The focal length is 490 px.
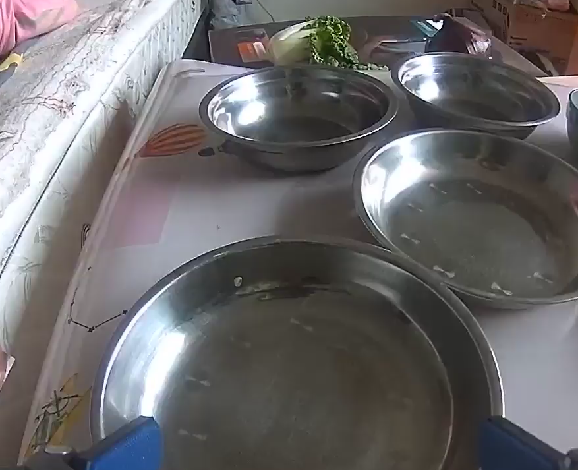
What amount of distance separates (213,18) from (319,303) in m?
1.66

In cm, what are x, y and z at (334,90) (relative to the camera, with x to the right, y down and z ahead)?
(4.1, -13.5, 44.5)

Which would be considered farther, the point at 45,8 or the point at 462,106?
the point at 45,8

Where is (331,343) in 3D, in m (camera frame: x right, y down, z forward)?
(0.023, 0.060, 0.266)

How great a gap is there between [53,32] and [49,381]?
2.167ft

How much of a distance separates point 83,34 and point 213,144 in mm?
355

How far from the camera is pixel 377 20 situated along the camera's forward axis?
2.988 ft

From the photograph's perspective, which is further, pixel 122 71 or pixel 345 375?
pixel 122 71

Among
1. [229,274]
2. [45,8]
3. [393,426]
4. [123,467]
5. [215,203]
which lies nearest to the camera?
[123,467]

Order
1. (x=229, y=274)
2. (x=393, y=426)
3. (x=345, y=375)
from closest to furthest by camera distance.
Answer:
(x=393, y=426), (x=345, y=375), (x=229, y=274)

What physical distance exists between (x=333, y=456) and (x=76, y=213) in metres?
0.43

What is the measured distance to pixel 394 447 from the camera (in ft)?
0.72

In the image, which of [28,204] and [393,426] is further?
[28,204]

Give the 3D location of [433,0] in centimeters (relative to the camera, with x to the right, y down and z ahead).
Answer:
(55.4, -96.1, 176.0)

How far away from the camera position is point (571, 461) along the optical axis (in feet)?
0.26

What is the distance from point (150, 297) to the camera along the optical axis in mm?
258

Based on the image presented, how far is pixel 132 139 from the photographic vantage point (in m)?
0.51

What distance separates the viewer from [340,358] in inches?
10.23

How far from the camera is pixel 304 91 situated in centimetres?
45.0

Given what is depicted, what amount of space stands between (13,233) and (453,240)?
13.93 inches

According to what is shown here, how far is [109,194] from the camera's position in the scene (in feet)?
1.41

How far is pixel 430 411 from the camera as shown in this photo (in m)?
0.23

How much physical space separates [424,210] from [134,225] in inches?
8.58
